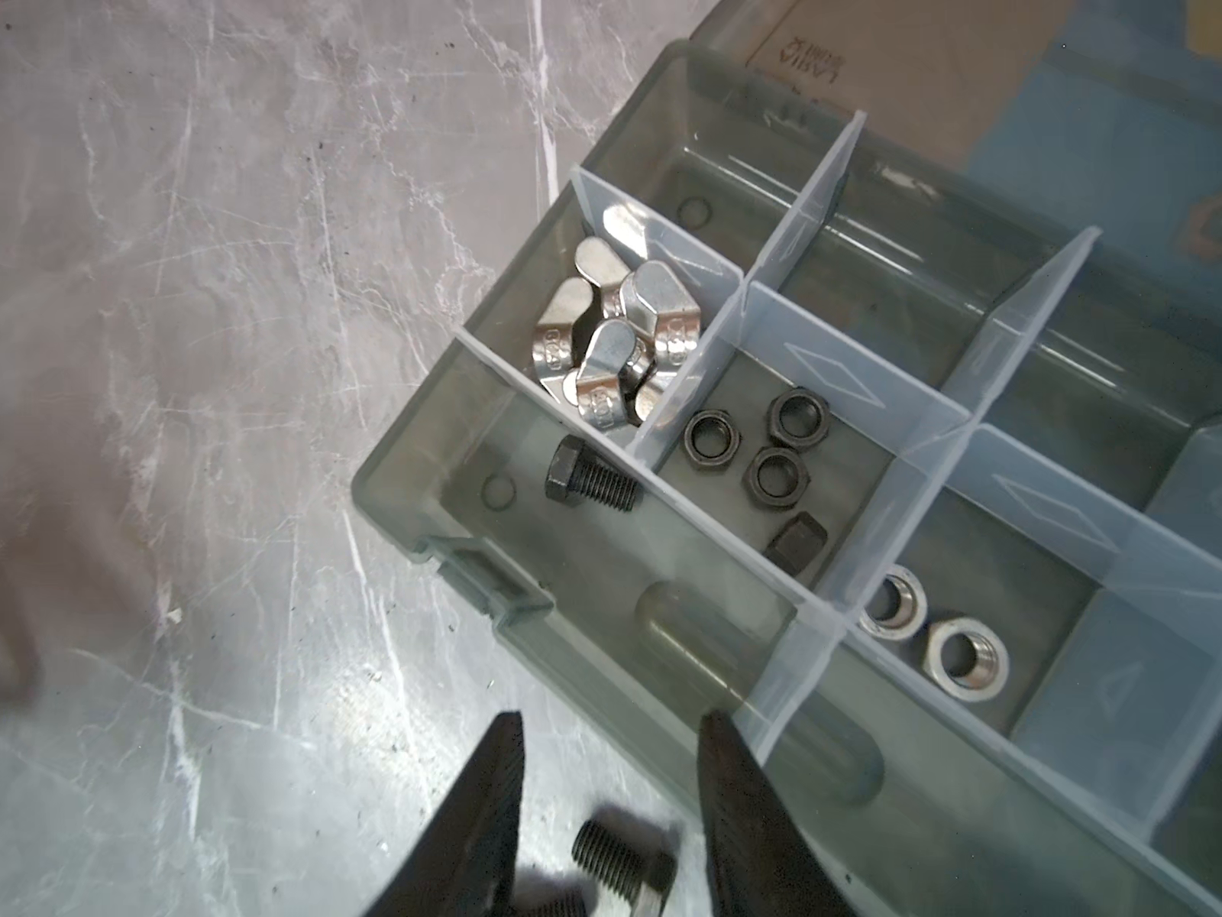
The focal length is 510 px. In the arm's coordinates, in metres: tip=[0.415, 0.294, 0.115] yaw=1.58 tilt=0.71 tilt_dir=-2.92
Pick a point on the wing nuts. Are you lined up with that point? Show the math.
Wing nuts: at (606, 341)
Where the gripper would land if lowered vertically: (652, 650)
Error right in the image ≈ -0.010 m
Error up in the image ≈ 0.101 m
Image right, in the arm's axes = (cos(yaw), sin(yaw)) = (cos(1.58), sin(1.58)) = (-0.009, 1.000)
Image up, in the arm's axes = (-sin(yaw), cos(yaw)) = (-1.000, -0.009)
Move = error right × image right + error up × image up = -0.010 × (-0.009, 1.000) + 0.101 × (-1.000, -0.009) = (-0.101, -0.011) m
Target = tip + move = (0.415, 0.294) + (-0.101, -0.011) = (0.314, 0.283) m
Length of the move = √((-0.101)² + (-0.011)²) = 0.102 m
Lined up (within 0.02 m)? 0.102 ≥ 0.02, so no
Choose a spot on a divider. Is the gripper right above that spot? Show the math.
Divider: at (495, 362)
Where the gripper would land if lowered vertically: (652, 650)
Error right in the image ≈ -0.042 m
Error up in the image ≈ 0.088 m
Image right, in the arm's axes = (cos(yaw), sin(yaw)) = (cos(1.58), sin(1.58)) = (-0.009, 1.000)
Image up, in the arm's axes = (-sin(yaw), cos(yaw)) = (-1.000, -0.009)
Move = error right × image right + error up × image up = -0.042 × (-0.009, 1.000) + 0.088 × (-1.000, -0.009) = (-0.088, -0.043) m
Target = tip + move = (0.415, 0.294) + (-0.088, -0.043) = (0.327, 0.251) m
Length of the move = √((-0.088)² + (-0.043)²) = 0.098 m
Lined up (within 0.02 m)? 0.098 ≥ 0.02, so no
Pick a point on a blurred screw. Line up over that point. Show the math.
Blurred screw: at (622, 866)
Where the gripper would land if lowered vertically: (652, 650)
Error right in the image ≈ -0.011 m
Error up in the image ≈ -0.062 m
Image right, in the arm's axes = (cos(yaw), sin(yaw)) = (cos(1.58), sin(1.58)) = (-0.009, 1.000)
Image up, in the arm's axes = (-sin(yaw), cos(yaw)) = (-1.000, -0.009)
Move = error right × image right + error up × image up = -0.011 × (-0.009, 1.000) + (-0.062) × (-1.000, -0.009) = (0.062, -0.010) m
Target = tip + move = (0.415, 0.294) + (0.062, -0.010) = (0.477, 0.284) m
Length of the move = √(0.062² + (-0.010)²) = 0.063 m
Lined up before moving (within 0.02 m)? 0.063 ≥ 0.02, so no
